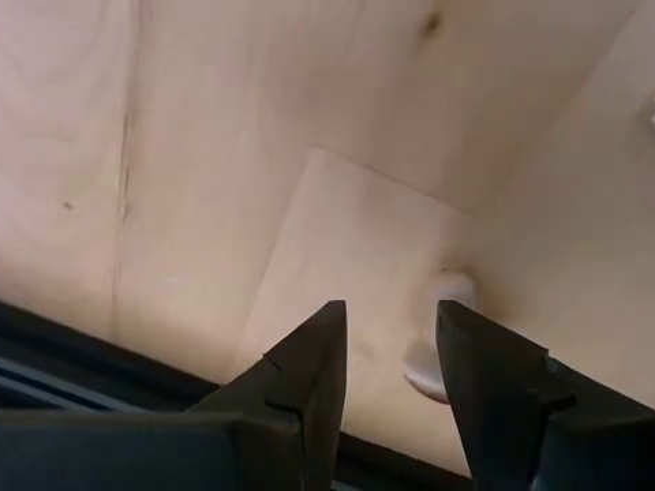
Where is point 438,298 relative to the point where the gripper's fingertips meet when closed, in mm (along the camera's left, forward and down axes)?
(-16, 21, -5)

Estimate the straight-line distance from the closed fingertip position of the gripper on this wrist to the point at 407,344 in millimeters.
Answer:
40

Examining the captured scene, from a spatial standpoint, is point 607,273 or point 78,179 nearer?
point 607,273

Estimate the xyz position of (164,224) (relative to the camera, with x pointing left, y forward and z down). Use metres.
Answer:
(0.049, 0.136, -0.006)

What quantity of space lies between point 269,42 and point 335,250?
0.06 metres

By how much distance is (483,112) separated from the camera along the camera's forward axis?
96 millimetres

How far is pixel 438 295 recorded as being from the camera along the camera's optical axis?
0.13 metres

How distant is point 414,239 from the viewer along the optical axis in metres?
0.12

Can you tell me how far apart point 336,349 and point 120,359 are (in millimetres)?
125

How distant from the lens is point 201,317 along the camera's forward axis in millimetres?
159

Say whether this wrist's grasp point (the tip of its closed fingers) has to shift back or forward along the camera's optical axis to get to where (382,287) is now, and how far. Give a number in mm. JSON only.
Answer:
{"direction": "forward", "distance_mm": 24}

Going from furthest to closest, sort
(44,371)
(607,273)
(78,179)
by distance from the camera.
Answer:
1. (44,371)
2. (78,179)
3. (607,273)

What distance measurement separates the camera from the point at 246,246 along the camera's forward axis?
134 millimetres

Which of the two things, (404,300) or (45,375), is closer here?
(404,300)

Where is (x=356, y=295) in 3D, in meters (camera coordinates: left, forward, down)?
(-0.009, 0.137, 0.015)

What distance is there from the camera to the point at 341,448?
181 millimetres

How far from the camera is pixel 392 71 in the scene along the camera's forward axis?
95 millimetres

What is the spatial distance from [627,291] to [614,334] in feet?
0.06

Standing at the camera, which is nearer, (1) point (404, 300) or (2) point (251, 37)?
(2) point (251, 37)

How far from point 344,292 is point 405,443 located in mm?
86

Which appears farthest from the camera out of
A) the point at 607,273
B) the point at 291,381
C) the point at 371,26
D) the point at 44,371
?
the point at 44,371

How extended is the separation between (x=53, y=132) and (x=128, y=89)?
0.03 meters

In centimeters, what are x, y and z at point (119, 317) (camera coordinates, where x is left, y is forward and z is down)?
(7.7, 16.9, 2.7)

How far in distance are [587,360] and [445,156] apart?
83 mm

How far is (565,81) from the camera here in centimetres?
8.8

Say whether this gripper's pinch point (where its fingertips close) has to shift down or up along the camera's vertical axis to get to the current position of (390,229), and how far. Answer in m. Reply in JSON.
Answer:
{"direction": "up", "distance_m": 0.024}

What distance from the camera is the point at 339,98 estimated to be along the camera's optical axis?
0.333 ft
